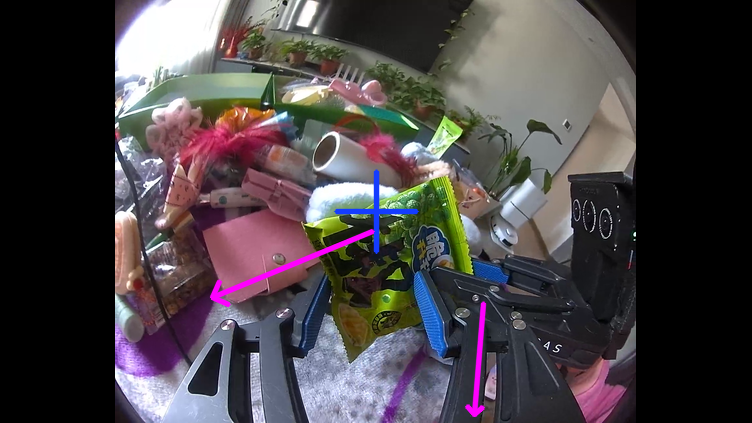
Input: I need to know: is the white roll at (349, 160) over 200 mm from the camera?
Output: nope
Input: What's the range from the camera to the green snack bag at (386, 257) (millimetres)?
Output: approximately 123 mm
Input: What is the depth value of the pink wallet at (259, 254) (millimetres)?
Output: approximately 133 mm
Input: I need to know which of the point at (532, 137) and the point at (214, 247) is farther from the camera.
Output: the point at (532, 137)
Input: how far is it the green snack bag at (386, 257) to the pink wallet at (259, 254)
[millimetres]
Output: approximately 95 mm
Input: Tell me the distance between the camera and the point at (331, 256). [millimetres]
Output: approximately 113 mm
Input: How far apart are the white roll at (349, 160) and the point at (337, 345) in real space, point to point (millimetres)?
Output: approximately 157 mm
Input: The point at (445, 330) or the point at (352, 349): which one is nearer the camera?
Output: the point at (445, 330)
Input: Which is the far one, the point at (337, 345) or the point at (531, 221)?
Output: the point at (531, 221)
